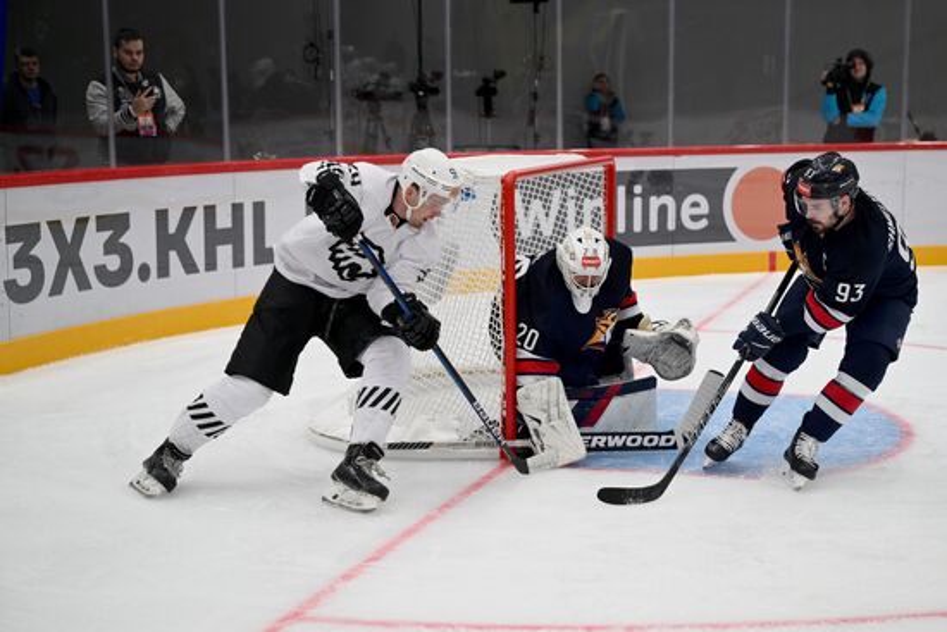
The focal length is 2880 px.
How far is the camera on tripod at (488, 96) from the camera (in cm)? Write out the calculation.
Edge pixels: (497, 68), (483, 117)
Actual span ≈ 33.3 cm
Span in the image = sqrt((497 - 483)^2 + (117 - 68)^2) = 51 px
Depth = focal length * actual span / span in the image = 2880 * 33.3 / 51 = 1880.5 cm
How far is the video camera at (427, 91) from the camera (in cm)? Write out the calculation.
Edge pixels: (425, 72), (425, 109)
Actual span ≈ 23.7 cm
Span in the image = 109 - 72 = 37 px
Depth = focal length * actual span / span in the image = 2880 * 23.7 / 37 = 1844.8 cm
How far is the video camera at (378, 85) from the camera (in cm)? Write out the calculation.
Edge pixels: (352, 92), (403, 92)
Actual span ≈ 31.5 cm
Span in the image = 403 - 352 = 51 px
Depth = focal length * actual span / span in the image = 2880 * 31.5 / 51 = 1778.8 cm
